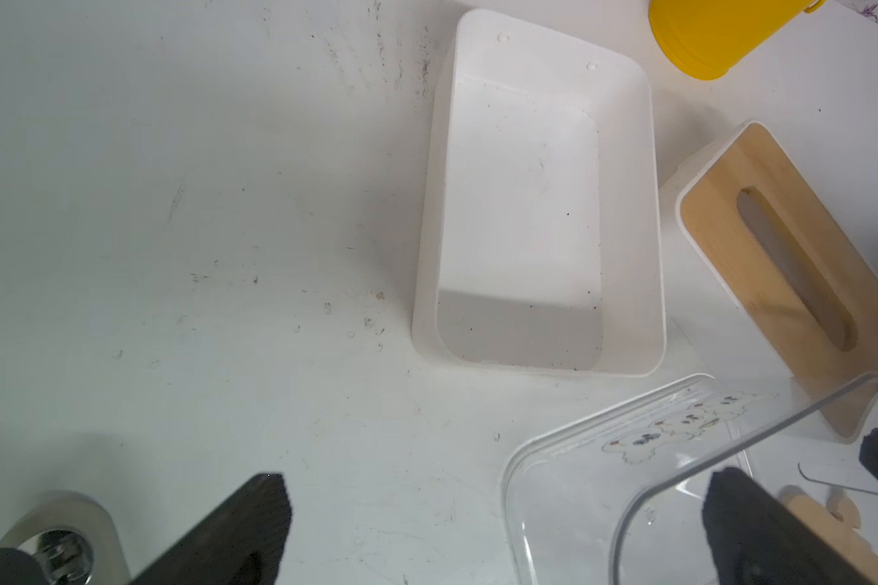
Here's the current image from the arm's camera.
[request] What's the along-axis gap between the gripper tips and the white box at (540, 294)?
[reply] Something like 169 mm.
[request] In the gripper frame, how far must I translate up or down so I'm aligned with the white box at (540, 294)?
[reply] The gripper should go 64 mm down.
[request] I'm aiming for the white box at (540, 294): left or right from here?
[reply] Right, that's it.
